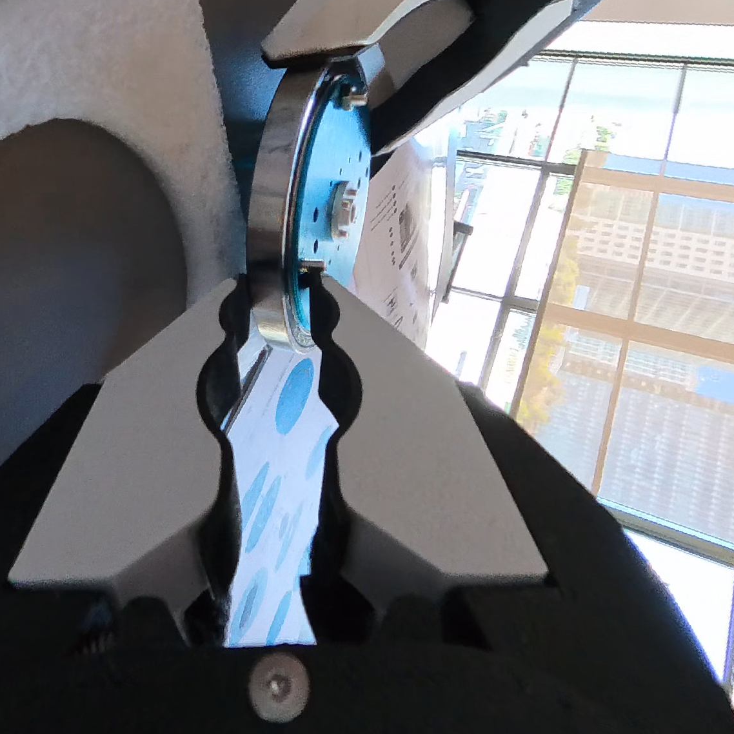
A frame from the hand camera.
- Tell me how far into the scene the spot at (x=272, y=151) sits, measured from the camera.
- 0.112 metres
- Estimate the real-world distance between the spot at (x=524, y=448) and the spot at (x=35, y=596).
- 0.071 metres
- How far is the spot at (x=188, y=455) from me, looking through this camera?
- 0.078 metres
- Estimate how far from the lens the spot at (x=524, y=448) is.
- 0.088 metres
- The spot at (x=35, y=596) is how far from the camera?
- 0.059 metres
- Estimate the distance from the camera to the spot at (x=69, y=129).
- 0.090 metres
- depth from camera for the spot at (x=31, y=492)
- 0.069 metres
